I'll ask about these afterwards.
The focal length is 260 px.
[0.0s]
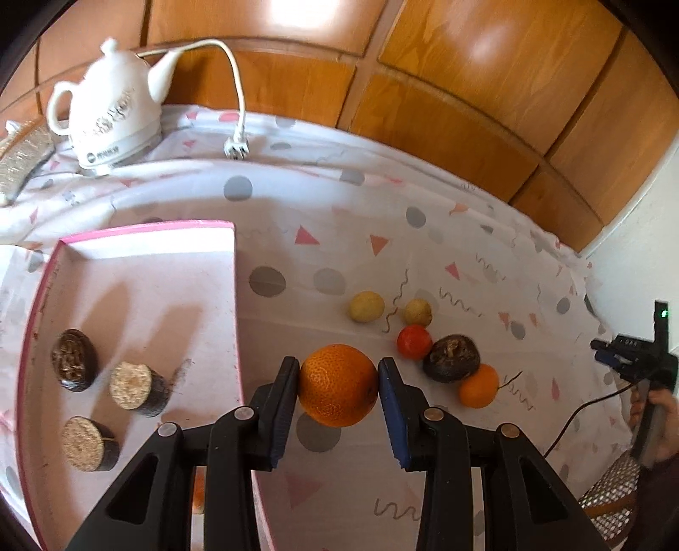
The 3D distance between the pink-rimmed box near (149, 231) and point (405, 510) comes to 28.9 cm.
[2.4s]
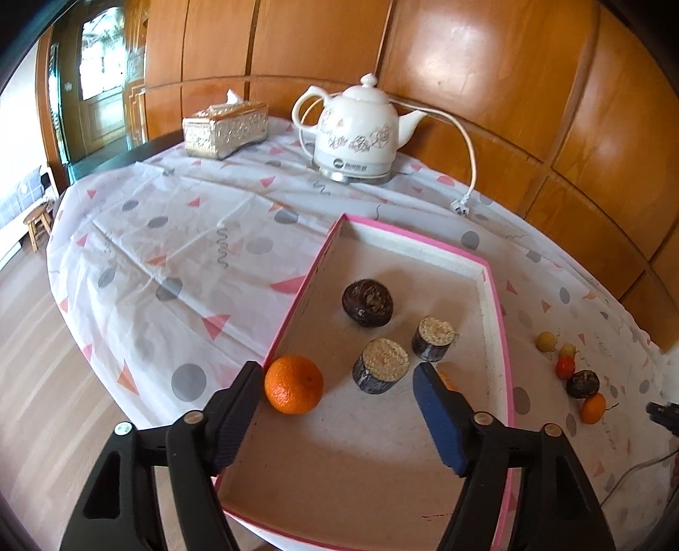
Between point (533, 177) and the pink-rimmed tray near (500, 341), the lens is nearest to the pink-rimmed tray near (500, 341).
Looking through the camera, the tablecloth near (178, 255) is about 24.5 cm away.
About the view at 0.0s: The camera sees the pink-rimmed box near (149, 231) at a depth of 16.6 cm.
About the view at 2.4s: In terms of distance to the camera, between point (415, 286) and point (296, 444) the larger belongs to point (415, 286).
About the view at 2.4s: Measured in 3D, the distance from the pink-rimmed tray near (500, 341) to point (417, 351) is 8.2 cm.
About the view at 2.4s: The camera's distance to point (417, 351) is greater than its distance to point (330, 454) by 5.8 cm.
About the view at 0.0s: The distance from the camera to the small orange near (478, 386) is 18.0 cm.
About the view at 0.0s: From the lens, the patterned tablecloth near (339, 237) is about 25.9 cm away.
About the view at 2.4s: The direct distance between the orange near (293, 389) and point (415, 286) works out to 17.3 cm.
